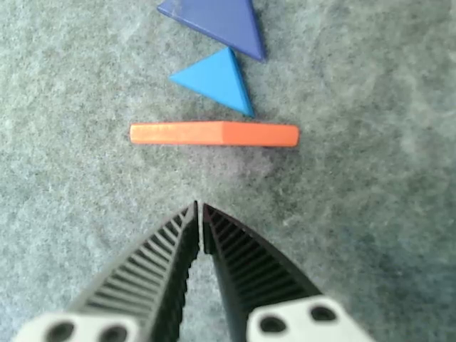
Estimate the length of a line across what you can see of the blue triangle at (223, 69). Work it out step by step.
Real size: about 2.2 cm
Endpoints: (210, 98), (232, 51)
Size in the image = sqrt((232 - 210)^2 + (98 - 51)^2) = 52 px
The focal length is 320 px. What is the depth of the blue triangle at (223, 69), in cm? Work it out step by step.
Distance = focal length * real size / size in the image = 320 * 2.2 / 52 = 13.5 cm
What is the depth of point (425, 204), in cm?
12.5
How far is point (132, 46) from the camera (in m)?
0.165
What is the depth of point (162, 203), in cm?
16.3
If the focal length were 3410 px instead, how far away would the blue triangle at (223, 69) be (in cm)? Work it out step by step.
Distance = focal length * real size / size in the image = 3410 * 2.2 / 52 = 144.3 cm
